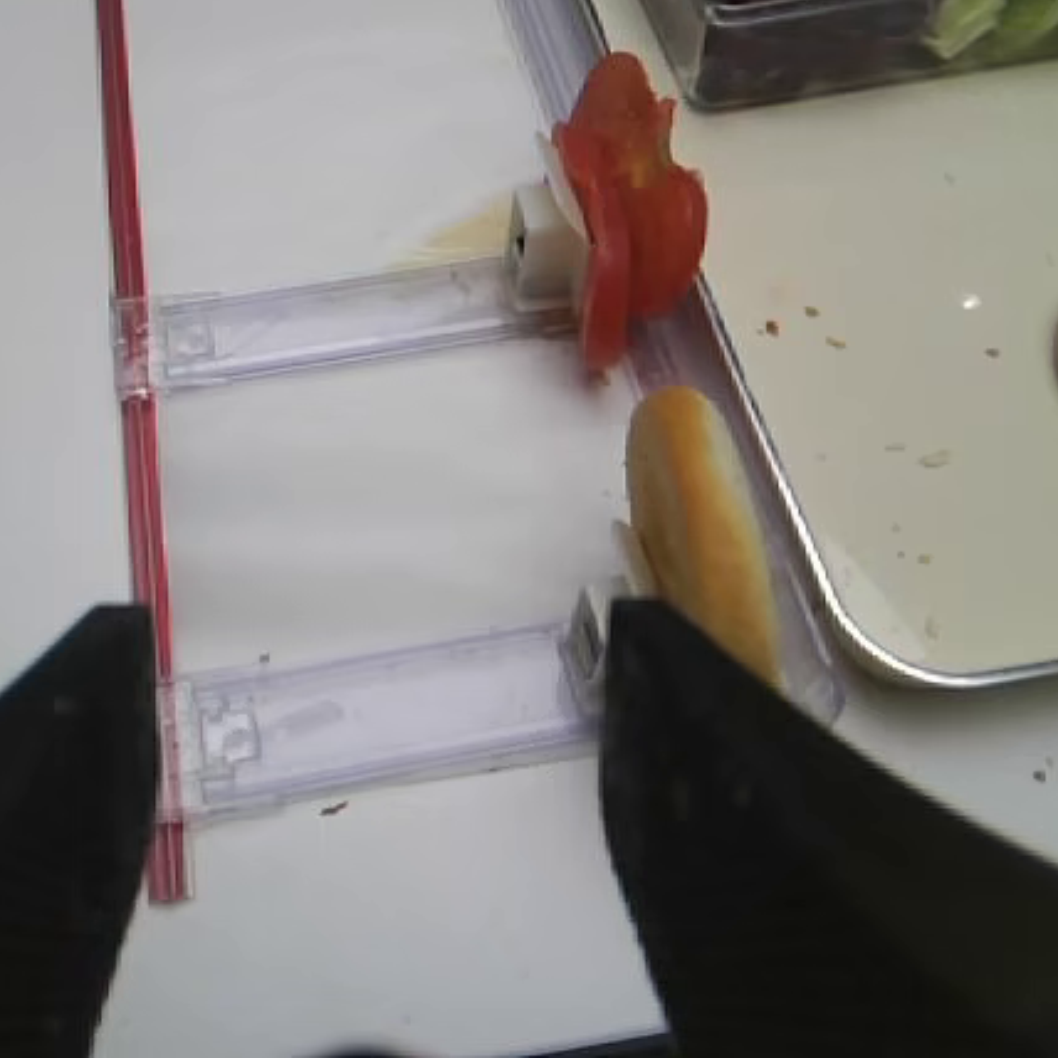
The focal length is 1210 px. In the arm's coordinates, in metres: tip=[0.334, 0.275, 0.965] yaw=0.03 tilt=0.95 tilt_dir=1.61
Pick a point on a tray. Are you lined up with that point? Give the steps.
Tray: pixel (982, 550)
Going straight down, the gripper lands at: (385, 994)
Error right in the picture ≈ 0.176 m
Error up in the picture ≈ 0.115 m
Picture right, in the arm's axes = (cos(yaw), sin(yaw)) = (cos(0.03), sin(0.03)) = (1.000, 0.030)
Picture up, in the arm's axes = (-sin(yaw), cos(yaw)) = (-0.030, 1.000)
Move = error right × picture right + error up × picture up = 0.176 × (1.000, 0.030) + 0.115 × (-0.030, 1.000) = (0.173, 0.120) m
Goal = tip + move = (0.334, 0.275) + (0.173, 0.120) = (0.507, 0.395) m
Length of the move = √(0.173² + 0.120²) = 0.211 m
Lined up (within 0.02 m)? 0.211 ≥ 0.02, so no
